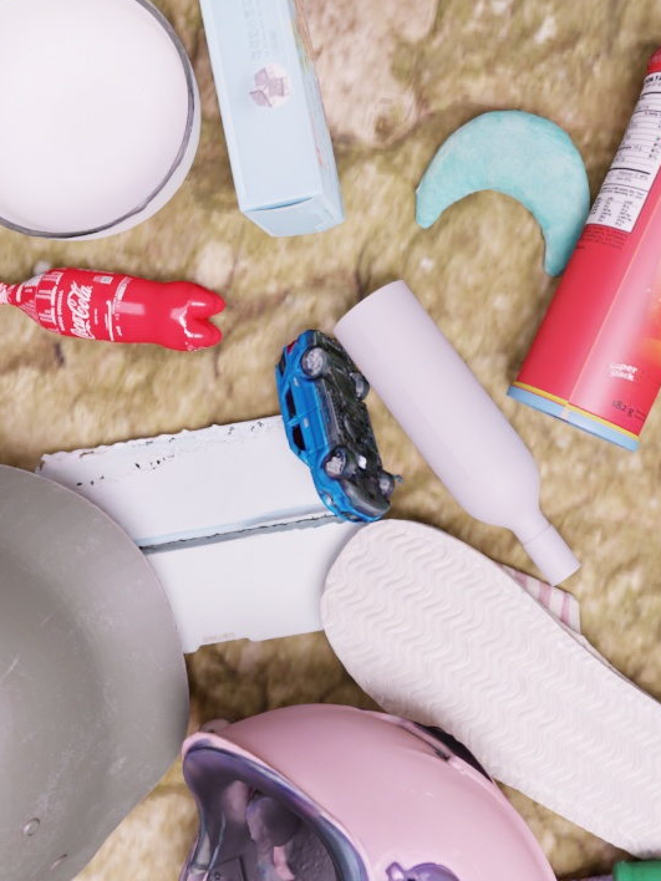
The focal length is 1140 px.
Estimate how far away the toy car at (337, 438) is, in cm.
65.5
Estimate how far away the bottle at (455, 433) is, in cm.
66.6
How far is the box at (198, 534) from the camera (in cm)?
68.3
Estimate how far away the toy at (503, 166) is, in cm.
68.0
